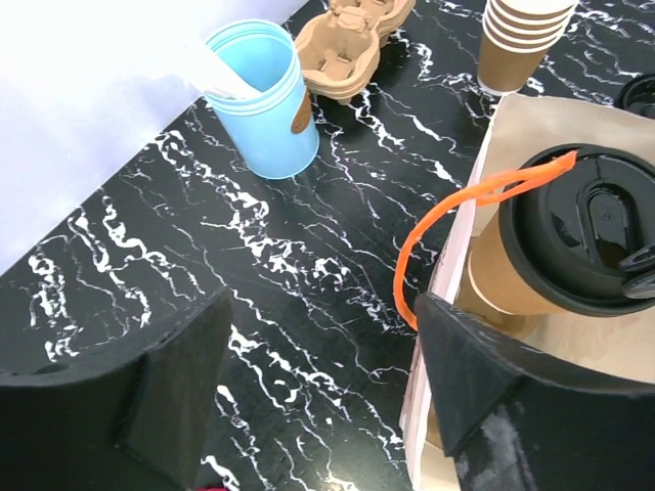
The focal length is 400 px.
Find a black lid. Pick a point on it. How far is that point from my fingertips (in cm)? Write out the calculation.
Where the fingertips would meet: at (323, 301), depth ≈ 14.9 cm
Black lid: at (569, 230), depth ≈ 18.4 cm
Forward = object depth - fingertip depth = 18.4 - 14.9 = 3.5 cm
Right of the fingertips ≈ 11.4 cm
Down from the fingertips ≈ -2.8 cm
Total distance = sqrt(forward^2 + right^2 + down^2) = sqrt(3.5^2 + 11.4^2 + (-2.8)^2) = 12.2 cm
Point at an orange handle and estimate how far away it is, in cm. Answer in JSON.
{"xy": [535, 176], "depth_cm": 18.2}
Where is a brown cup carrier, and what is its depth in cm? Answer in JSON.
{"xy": [338, 45], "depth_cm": 53.6}
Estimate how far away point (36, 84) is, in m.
0.416
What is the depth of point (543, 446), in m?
0.064
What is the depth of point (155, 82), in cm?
51.8
